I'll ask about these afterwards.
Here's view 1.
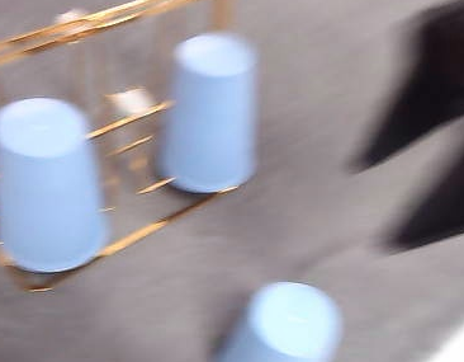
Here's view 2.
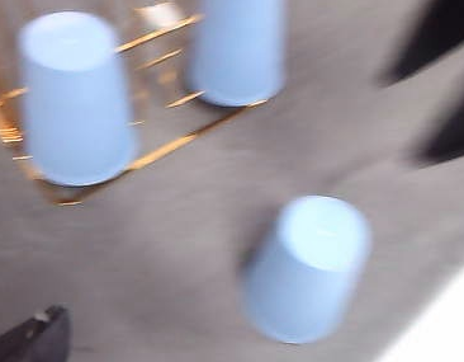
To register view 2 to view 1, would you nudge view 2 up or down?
down
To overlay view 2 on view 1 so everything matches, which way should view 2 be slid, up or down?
down
